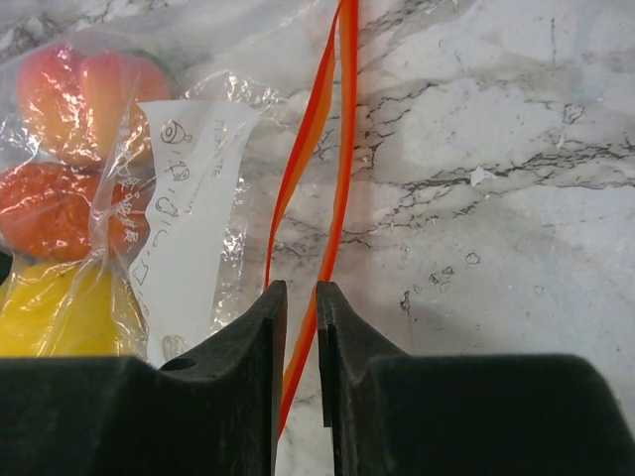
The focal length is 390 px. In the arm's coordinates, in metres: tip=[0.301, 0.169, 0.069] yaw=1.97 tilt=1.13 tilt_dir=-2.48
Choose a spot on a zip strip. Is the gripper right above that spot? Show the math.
Zip strip: at (342, 149)
Spot straight below the gripper: (353, 293)
Offset right in the image ≈ -0.002 m
Offset up in the image ≈ 0.075 m
Image right, in the arm's axes = (cos(yaw), sin(yaw)) = (cos(1.97), sin(1.97)) = (-0.389, 0.921)
Image up, in the arm's axes = (-sin(yaw), cos(yaw)) = (-0.921, -0.389)
Move = offset right × image right + offset up × image up = -0.002 × (-0.389, 0.921) + 0.075 × (-0.921, -0.389) = (-0.068, -0.031) m
Target = tip + move = (0.301, 0.169) + (-0.068, -0.031) = (0.233, 0.138) m
Length of the move = √((-0.068)² + (-0.031)²) = 0.075 m
Lined up (within 0.02 m)? 0.075 ≥ 0.02, so no
